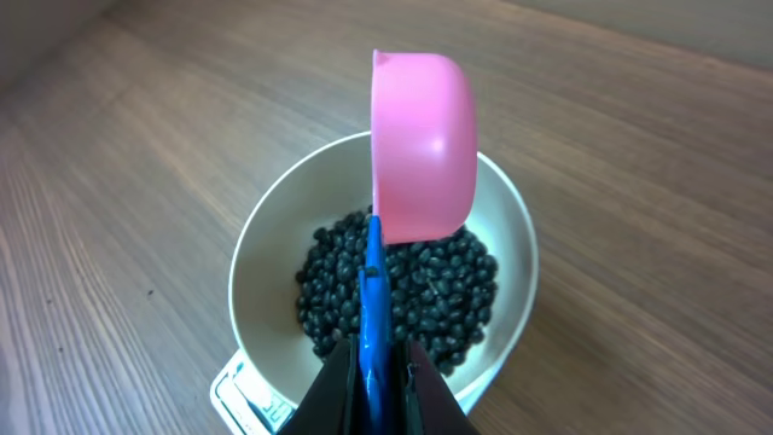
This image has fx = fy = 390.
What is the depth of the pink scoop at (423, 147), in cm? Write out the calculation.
Actual span ≈ 3.6 cm
Edge pixels: (372, 147), (476, 147)
Span in the image = 476 - 372 = 104 px
Depth = focal length * actual span / span in the image = 390 * 3.6 / 104 = 13.5 cm
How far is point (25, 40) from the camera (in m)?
0.628
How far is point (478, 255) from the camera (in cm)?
24.7
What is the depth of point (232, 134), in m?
0.439
